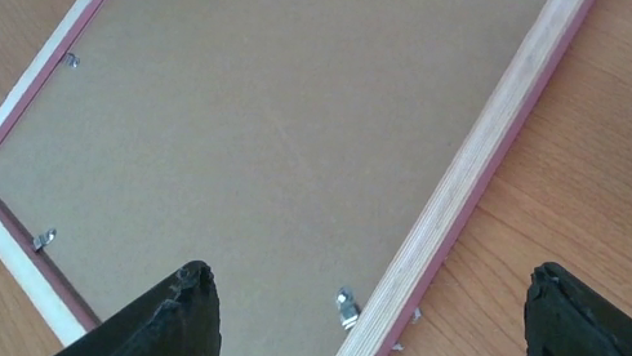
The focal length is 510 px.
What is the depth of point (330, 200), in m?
0.266
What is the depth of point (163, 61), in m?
0.344
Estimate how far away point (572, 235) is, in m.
0.219
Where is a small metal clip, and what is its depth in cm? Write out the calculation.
Position in the image: (347, 308)
Endpoints: (343, 288), (353, 327)
Apparent size = √((353 - 343)² + (327 - 288)²) = 40 px
Actual size ≈ 1.8 cm
Distance from the camera = focal length · actual size / apparent size = 510 · 1.8 / 40 = 22.9 cm
